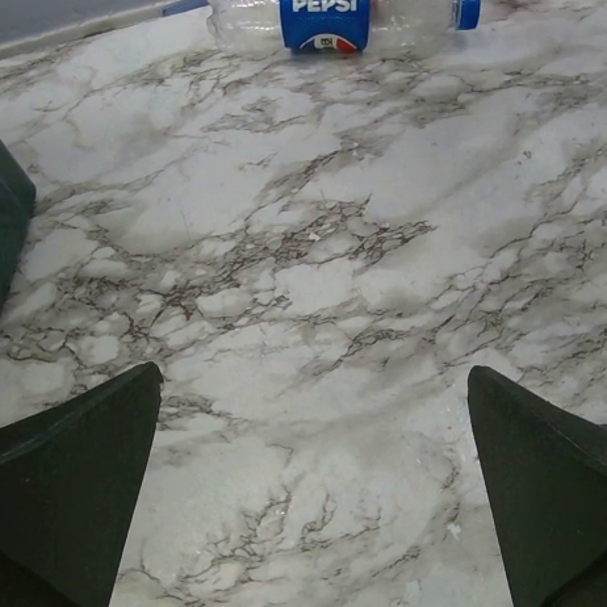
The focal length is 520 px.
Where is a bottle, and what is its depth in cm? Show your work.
Position in the image: (251, 22)
Endpoints: (208, 23), (477, 23)
Apparent size = 477 − 208 = 269 px
Physical size ≈ 25.9 cm
Distance from the camera = focal length × physical size ÷ apparent size = 520 × 25.9 ÷ 269 = 50.1 cm
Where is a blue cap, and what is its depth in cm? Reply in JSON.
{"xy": [471, 16], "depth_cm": 45.8}
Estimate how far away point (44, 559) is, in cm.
8.9
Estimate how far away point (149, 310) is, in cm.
37.4
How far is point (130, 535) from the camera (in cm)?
31.0
